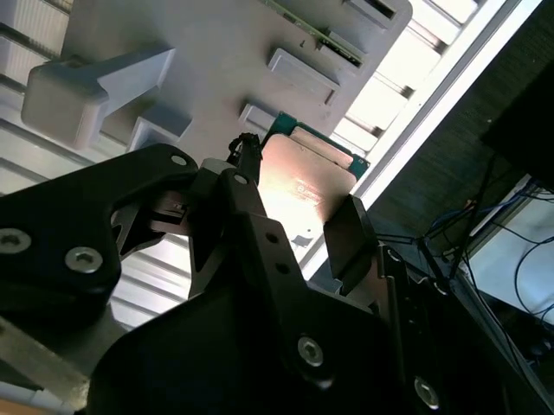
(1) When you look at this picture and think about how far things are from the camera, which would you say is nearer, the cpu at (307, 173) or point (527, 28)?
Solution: cpu at (307, 173)
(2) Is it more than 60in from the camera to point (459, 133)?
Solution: No.
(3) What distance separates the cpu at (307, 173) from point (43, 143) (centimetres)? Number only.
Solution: 27.9
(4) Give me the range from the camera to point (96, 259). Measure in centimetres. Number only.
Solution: 6.8
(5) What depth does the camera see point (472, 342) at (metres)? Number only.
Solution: 0.095
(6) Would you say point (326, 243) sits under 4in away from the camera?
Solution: No.
